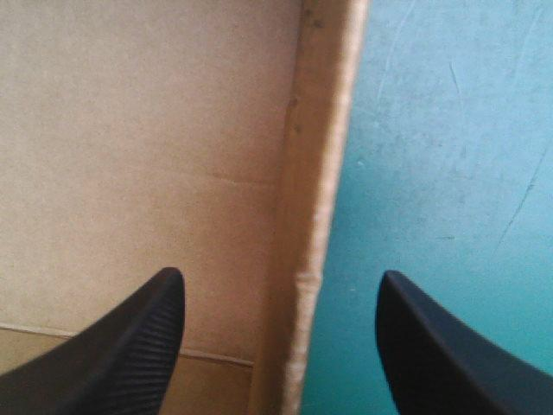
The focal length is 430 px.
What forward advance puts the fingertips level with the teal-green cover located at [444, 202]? 6 cm
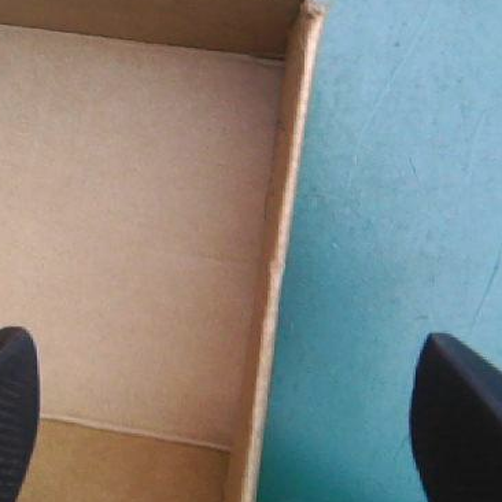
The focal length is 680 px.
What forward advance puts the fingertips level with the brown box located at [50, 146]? 19 cm
